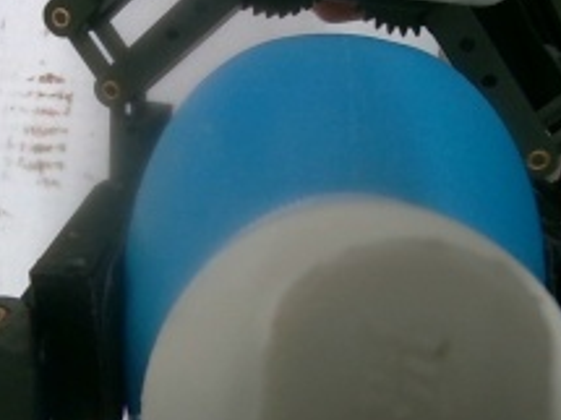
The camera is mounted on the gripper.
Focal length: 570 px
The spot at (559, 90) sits 144 millimeters from the camera.
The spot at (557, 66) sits 141 millimeters from the camera.
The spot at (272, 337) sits 54 millimeters from the camera.
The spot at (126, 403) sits 80 millimeters from the camera.
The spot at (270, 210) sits 63 millimeters from the camera.
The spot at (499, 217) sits 70 millimeters from the camera.
